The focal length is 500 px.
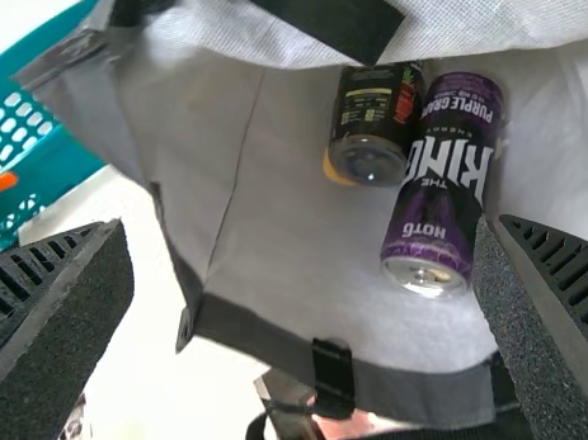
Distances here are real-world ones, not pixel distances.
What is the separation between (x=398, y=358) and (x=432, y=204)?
0.091 meters

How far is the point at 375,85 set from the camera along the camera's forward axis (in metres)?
0.351

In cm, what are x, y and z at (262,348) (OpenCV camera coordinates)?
(-1.5, 6.2, 24.8)

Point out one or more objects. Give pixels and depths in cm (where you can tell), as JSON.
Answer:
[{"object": "bag", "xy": [300, 212], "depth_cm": 34.1}, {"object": "teal basket", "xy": [22, 145]}, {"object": "purple can", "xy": [442, 183], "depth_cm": 29.4}]

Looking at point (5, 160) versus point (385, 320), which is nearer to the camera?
point (385, 320)

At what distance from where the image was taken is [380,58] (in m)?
0.190

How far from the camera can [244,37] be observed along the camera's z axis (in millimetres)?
192

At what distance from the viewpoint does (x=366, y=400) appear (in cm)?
26.9

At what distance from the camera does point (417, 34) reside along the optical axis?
181mm

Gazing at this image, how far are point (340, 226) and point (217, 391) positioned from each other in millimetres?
142

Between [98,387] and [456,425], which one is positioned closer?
[456,425]

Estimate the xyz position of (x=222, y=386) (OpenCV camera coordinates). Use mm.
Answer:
(-48, 114, 354)

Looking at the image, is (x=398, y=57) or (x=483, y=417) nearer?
(x=398, y=57)

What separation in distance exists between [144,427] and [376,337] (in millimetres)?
184

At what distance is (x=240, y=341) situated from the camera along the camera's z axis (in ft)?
0.797

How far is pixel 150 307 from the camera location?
41.7cm

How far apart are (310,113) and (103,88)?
0.720 feet

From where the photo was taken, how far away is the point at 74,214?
20.51 inches
